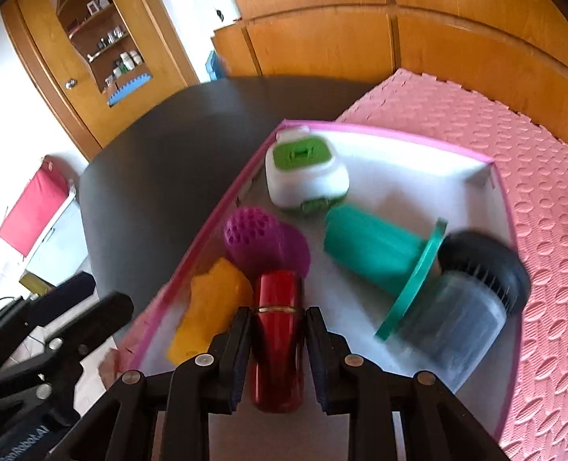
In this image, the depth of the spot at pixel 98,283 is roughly 9.0 in.
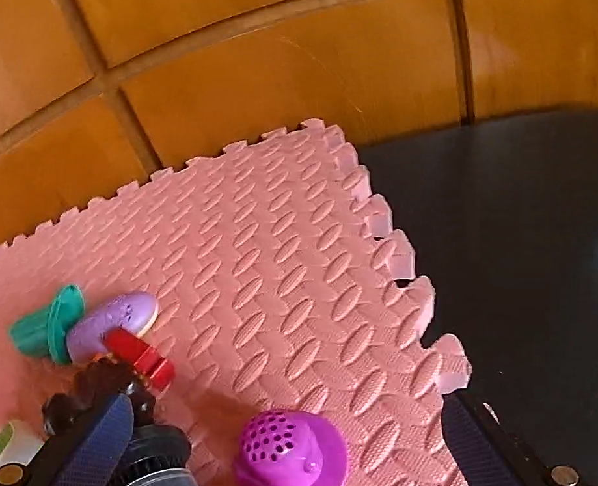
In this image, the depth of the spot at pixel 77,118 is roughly 15.4 in.
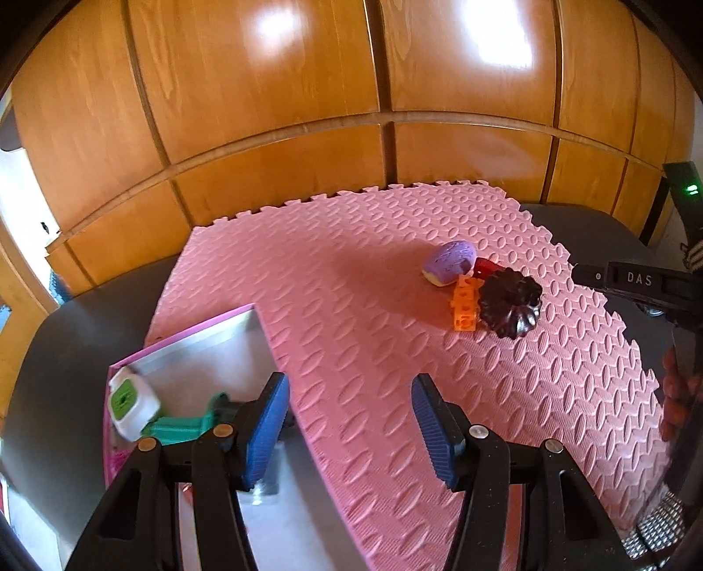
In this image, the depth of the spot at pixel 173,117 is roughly 11.2 in.
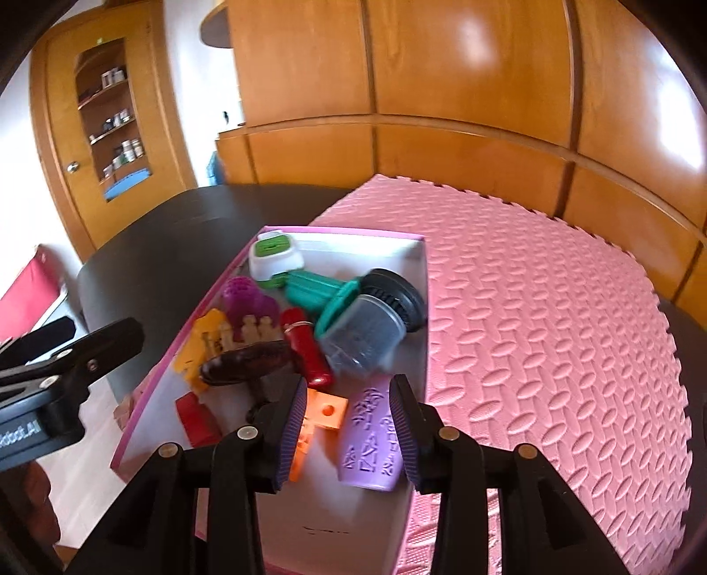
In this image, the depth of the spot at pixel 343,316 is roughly 7.2 in.
